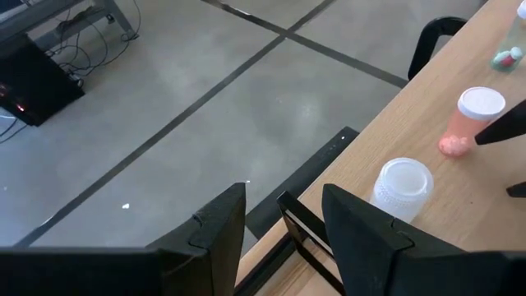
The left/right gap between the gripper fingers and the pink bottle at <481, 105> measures 14.0cm to the right.
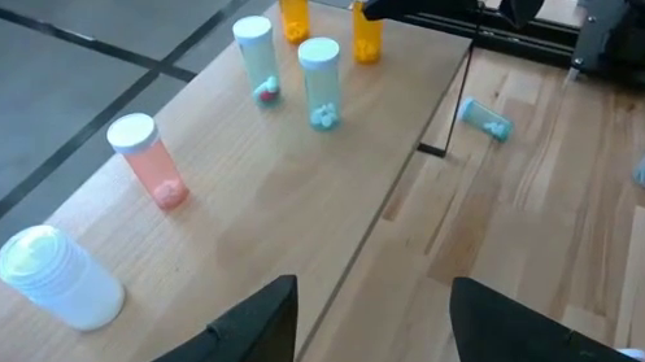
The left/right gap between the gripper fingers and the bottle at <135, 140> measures 12.6cm to the left.
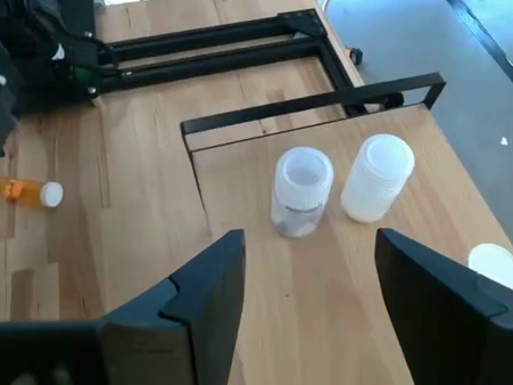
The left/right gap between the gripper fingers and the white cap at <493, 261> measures 9.4cm to the right.
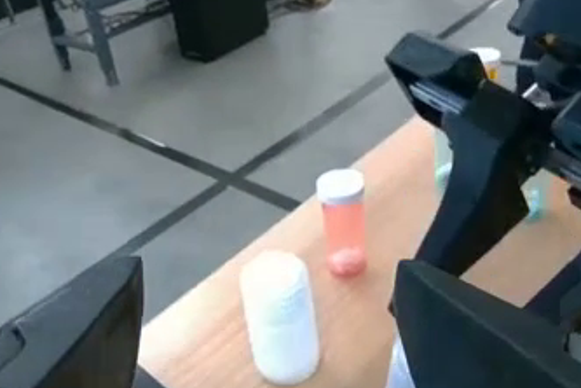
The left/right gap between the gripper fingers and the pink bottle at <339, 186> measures 5.0cm to the right.
